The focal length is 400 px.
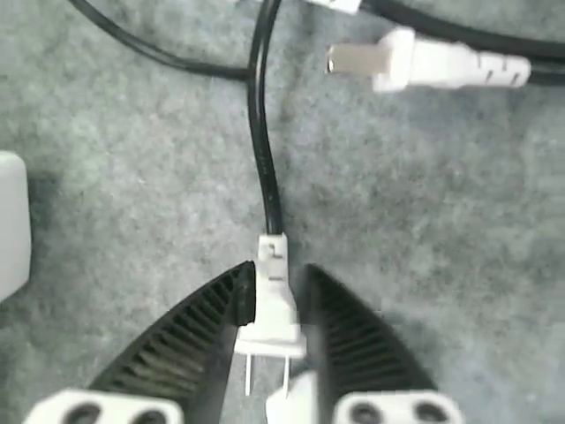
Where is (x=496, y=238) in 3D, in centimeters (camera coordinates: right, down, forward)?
(7.4, 1.0, 13.6)

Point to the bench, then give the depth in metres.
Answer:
(131,141), 0.151 metres

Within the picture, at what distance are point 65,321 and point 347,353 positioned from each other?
124mm

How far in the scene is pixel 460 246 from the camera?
0.452 ft

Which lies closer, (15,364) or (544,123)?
(544,123)

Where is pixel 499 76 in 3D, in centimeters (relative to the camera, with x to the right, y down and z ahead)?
(6.5, -3.8, 11.8)

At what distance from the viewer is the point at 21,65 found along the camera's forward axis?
0.153m

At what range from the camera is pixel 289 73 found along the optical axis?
0.135 m

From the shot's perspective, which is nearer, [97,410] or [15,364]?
[97,410]

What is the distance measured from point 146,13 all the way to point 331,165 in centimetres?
8.6

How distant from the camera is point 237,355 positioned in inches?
6.39

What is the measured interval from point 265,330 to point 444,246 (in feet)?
0.225

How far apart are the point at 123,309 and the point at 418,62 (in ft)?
0.448

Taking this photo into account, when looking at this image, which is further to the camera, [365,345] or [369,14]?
[369,14]

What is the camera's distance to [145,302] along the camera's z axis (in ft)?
0.516

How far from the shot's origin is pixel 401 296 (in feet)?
0.472

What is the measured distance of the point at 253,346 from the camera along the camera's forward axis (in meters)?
0.143

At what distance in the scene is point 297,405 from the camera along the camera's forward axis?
150mm
